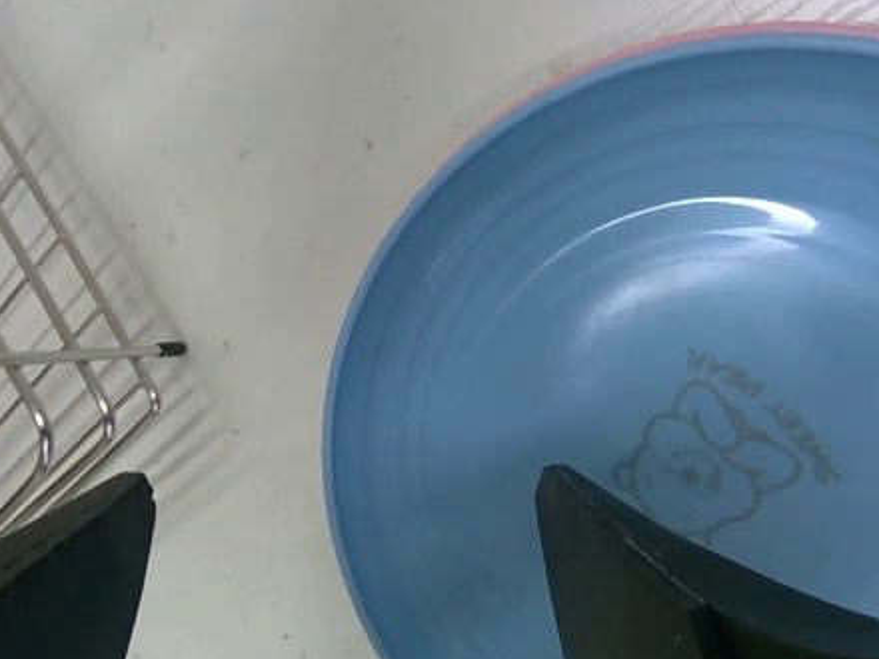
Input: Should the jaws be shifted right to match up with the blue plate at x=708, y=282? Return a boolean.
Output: True
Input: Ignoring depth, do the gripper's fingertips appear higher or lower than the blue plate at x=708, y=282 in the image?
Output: Lower
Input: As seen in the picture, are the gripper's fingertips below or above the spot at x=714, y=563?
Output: Above
